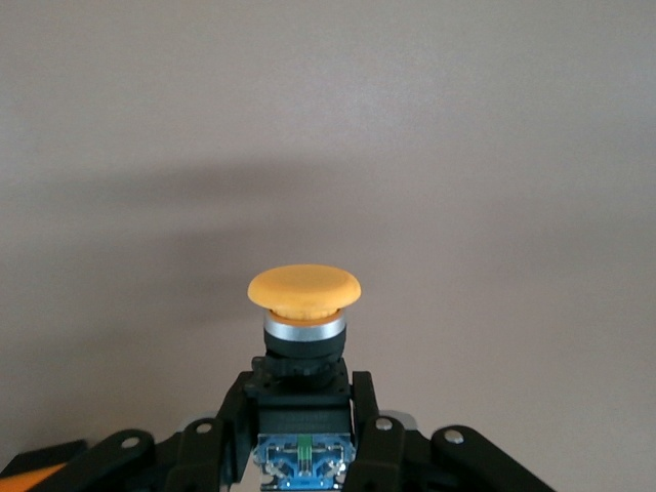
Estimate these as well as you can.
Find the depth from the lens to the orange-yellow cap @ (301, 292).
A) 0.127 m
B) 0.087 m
A
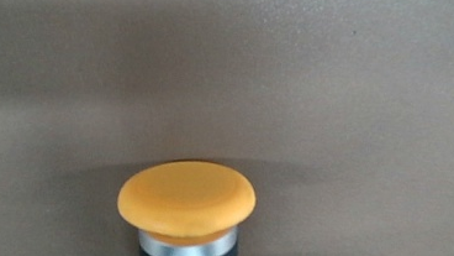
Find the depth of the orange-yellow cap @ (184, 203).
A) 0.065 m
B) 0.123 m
B
